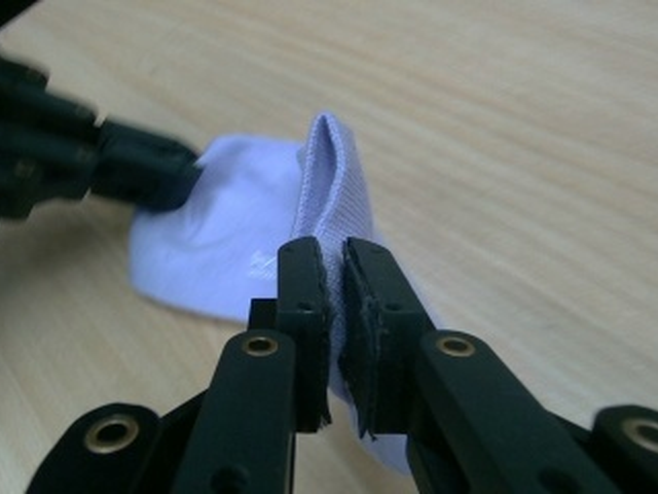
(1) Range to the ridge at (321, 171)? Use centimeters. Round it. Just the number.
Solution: 13
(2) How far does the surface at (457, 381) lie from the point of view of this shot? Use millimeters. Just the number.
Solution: 62
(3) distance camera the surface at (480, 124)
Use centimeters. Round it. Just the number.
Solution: 18
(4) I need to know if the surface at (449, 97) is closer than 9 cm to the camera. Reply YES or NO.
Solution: NO
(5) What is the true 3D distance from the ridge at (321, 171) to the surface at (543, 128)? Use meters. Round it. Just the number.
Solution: 0.10
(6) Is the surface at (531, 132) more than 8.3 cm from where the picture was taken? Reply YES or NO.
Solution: YES
